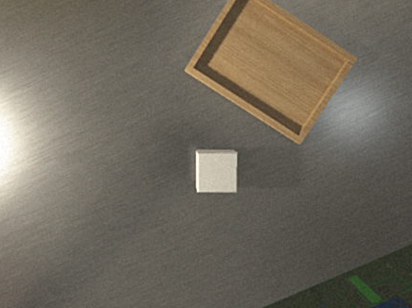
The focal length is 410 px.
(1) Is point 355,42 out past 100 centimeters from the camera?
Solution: no
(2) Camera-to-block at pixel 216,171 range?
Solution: 39.1 centimeters
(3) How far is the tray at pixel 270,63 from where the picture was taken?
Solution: 41.9 centimeters
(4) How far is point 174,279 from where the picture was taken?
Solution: 43.9 centimeters
